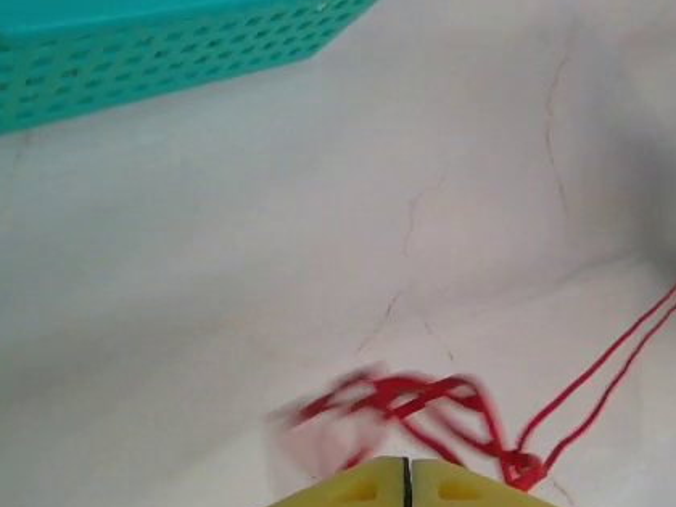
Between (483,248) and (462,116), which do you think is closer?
(483,248)

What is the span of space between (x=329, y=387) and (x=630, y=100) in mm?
321

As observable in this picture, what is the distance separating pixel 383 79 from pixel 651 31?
287mm

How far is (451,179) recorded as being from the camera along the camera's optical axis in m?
0.322

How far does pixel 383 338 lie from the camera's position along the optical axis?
0.869 ft

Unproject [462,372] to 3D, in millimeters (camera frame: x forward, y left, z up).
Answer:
(273, -55, -52)

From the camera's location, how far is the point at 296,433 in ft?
0.765

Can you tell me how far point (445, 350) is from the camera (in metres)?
0.275

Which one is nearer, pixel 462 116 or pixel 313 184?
pixel 313 184

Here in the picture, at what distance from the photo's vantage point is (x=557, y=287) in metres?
0.319

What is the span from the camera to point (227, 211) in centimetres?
26.2

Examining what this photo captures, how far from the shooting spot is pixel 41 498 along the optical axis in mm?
195

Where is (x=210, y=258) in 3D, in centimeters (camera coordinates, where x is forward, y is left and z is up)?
(25.0, 4.9, -0.2)

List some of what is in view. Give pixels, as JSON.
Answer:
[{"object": "thin red cable", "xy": [591, 379]}]

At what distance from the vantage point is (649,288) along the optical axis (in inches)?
13.73

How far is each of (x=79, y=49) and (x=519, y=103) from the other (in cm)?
26.0

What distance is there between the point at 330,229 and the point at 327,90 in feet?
0.255
